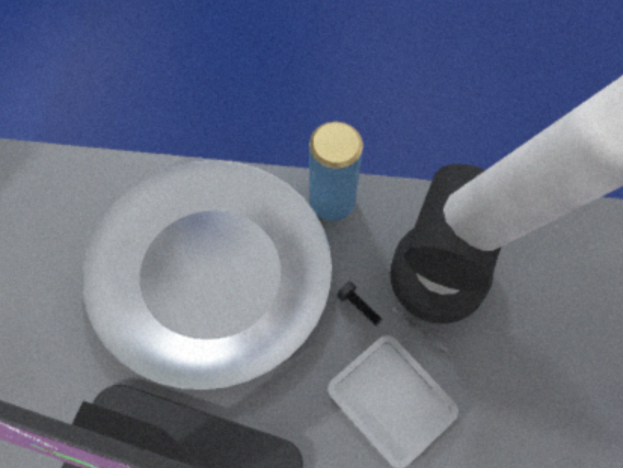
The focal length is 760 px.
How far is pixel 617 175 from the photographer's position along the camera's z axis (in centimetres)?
49.6

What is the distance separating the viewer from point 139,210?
0.860 meters

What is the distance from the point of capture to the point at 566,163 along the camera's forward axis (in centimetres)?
51.8

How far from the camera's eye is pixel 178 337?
0.811m

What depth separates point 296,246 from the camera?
33.32 inches

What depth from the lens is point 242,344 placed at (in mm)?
804

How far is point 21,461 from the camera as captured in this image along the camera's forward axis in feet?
2.514

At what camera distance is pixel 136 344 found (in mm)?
798
